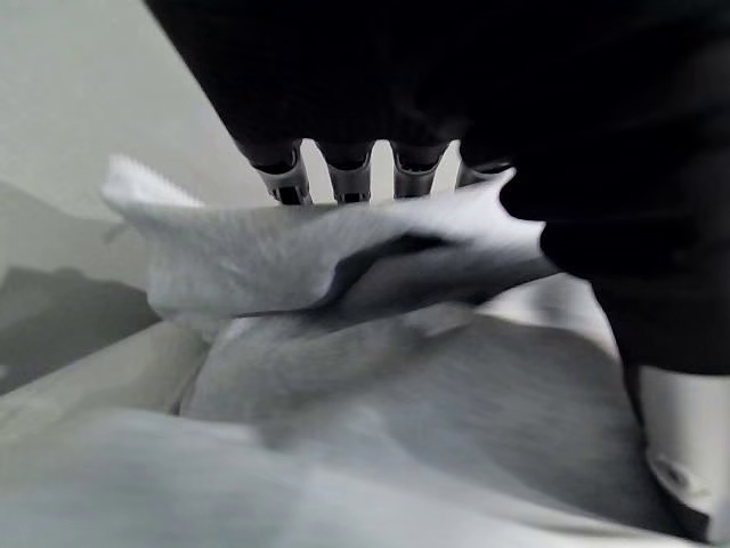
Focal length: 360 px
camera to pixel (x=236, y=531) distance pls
About 8.6 cm.

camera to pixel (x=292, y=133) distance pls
About 8.2 cm.

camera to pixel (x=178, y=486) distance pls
About 9.5 cm.

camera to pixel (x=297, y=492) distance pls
About 9.2 cm.

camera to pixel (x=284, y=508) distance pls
About 8.9 cm.

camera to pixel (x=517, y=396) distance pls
About 11.8 cm.

